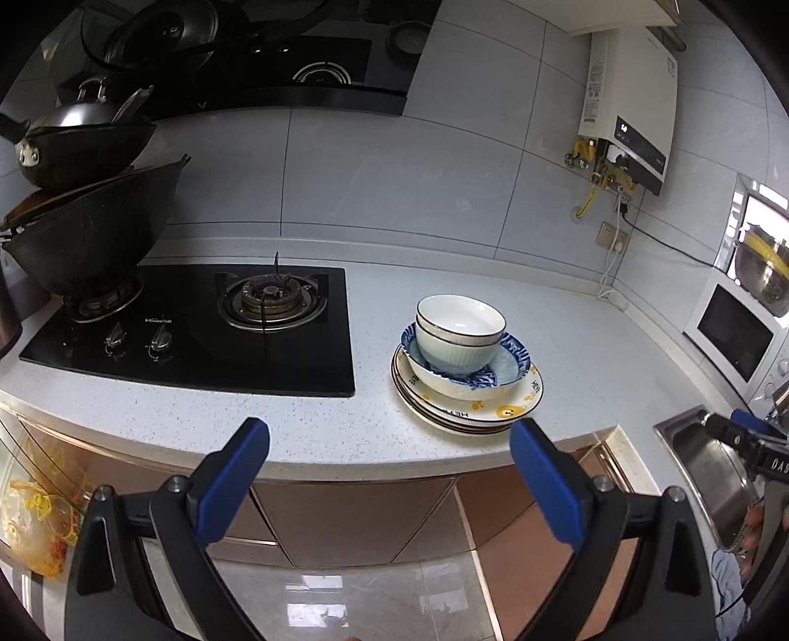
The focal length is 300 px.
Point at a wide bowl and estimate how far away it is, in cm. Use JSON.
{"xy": [456, 319], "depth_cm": 38.7}
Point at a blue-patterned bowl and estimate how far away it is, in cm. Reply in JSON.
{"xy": [511, 364], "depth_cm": 39.4}
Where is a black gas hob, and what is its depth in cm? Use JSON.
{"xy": [226, 328], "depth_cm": 45.1}
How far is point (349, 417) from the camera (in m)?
0.360
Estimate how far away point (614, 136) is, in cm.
50.1
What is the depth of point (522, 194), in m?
0.735
